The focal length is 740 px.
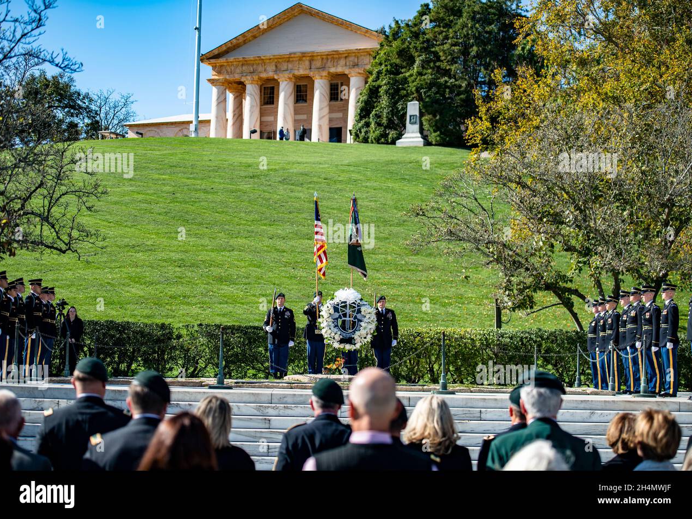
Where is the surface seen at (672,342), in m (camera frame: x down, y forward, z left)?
(1.55, 13.76, -6.10)

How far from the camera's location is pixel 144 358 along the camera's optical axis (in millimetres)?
18010

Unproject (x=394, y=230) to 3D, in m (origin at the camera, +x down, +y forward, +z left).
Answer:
(-1.34, 34.00, -2.23)

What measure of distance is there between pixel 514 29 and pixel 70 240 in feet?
146

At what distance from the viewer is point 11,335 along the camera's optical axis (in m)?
16.2

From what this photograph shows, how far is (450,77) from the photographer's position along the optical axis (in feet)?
178

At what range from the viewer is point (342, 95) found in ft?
233

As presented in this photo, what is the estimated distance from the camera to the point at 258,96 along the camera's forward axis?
72.2 m

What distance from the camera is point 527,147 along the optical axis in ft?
71.4

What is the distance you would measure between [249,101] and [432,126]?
24797mm

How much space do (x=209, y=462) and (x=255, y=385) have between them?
1133 centimetres

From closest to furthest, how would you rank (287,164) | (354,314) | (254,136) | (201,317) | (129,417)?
1. (129,417)
2. (354,314)
3. (201,317)
4. (287,164)
5. (254,136)

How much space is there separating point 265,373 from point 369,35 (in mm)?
53833

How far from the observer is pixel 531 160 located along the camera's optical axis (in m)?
20.8

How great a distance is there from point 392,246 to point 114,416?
2759 cm

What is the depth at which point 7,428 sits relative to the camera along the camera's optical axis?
14.0 ft

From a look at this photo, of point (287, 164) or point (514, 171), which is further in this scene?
point (287, 164)

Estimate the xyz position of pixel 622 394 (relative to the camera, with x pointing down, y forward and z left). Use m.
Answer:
(2.71, 14.78, -5.54)

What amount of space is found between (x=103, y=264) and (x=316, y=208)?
1462 centimetres

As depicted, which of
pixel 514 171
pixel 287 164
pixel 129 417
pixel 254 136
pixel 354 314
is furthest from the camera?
pixel 254 136

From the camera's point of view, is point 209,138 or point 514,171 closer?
point 514,171

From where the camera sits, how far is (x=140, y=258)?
30.4 metres
